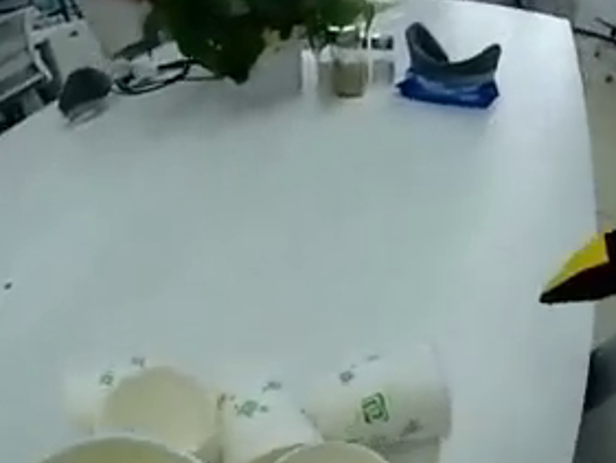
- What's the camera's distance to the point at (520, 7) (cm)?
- about 256.9 centimetres
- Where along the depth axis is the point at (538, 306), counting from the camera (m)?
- about 0.392 metres
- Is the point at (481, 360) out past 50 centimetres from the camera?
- nope
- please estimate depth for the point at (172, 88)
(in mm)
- about 953 millimetres
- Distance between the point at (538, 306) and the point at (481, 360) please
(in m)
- about 0.092 metres
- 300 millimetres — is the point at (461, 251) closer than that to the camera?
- nope
